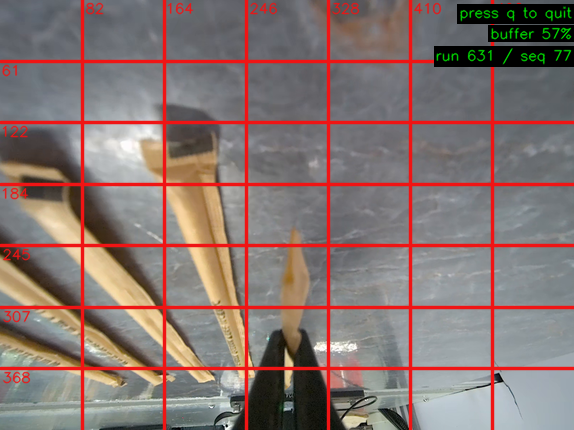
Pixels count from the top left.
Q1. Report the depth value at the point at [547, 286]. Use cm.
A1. Somewhere near 12.0cm.

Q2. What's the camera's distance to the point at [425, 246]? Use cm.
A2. Approximately 8.8cm.

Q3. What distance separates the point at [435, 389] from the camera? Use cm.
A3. The point at [435, 389] sits about 38.6cm away.

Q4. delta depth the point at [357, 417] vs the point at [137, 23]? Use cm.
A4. Close to 54.3cm.

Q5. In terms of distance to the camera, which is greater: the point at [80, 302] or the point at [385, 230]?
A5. The point at [80, 302] is the more distant one.

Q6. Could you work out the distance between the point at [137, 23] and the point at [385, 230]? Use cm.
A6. About 7.7cm.

